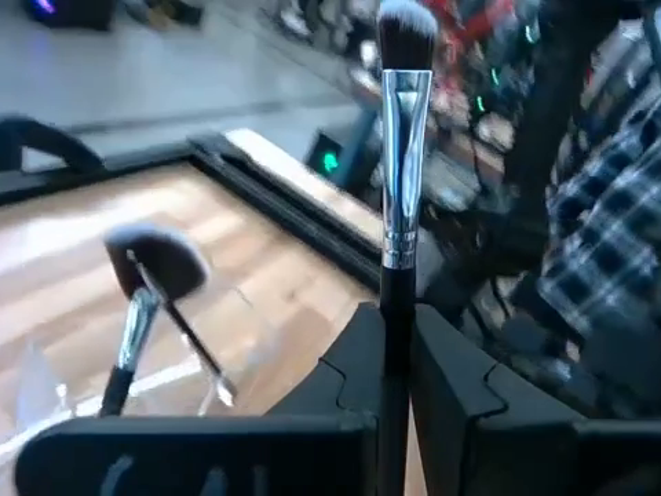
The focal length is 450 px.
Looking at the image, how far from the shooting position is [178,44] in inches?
134.21

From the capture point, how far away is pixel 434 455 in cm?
7.6

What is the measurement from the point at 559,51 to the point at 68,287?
0.489 meters

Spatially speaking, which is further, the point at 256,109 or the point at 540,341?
the point at 256,109

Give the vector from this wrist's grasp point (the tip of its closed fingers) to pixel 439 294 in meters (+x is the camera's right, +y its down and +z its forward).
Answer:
(0.106, 0.032, 0.385)

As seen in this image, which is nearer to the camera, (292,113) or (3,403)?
(3,403)

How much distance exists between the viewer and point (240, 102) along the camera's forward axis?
3.039 m

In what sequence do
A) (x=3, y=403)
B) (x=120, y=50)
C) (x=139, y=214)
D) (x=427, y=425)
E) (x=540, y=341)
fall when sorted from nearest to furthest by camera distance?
1. (x=427, y=425)
2. (x=3, y=403)
3. (x=540, y=341)
4. (x=139, y=214)
5. (x=120, y=50)

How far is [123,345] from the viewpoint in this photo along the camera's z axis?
0.262 metres

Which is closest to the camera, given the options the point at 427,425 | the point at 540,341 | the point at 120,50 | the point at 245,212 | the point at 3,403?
the point at 427,425

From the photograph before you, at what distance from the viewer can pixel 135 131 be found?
7.276ft

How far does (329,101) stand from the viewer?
3860 millimetres

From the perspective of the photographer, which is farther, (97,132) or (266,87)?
(266,87)

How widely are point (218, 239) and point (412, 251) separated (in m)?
0.417

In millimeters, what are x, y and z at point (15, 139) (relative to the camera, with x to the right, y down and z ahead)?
(-293, -101, 435)

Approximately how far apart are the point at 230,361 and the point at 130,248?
15.2cm

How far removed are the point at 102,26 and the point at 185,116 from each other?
3.315 feet

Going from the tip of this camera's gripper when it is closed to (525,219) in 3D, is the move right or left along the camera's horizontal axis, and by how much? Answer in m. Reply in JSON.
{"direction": "right", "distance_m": 0.175}

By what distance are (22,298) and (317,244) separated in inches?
11.65

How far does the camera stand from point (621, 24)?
41.0 centimetres

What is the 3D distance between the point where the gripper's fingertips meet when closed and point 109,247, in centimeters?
19.9

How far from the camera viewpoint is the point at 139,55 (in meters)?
2.940

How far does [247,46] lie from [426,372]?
4.545 m

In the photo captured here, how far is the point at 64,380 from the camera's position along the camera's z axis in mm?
302

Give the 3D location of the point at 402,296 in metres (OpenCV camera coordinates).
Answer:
(0.016, 0.011, 0.097)

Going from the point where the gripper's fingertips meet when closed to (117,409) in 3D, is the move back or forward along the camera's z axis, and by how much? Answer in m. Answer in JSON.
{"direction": "forward", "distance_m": 0.146}

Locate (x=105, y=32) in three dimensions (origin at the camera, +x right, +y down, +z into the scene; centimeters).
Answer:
(-145.7, -140.1, 299.6)
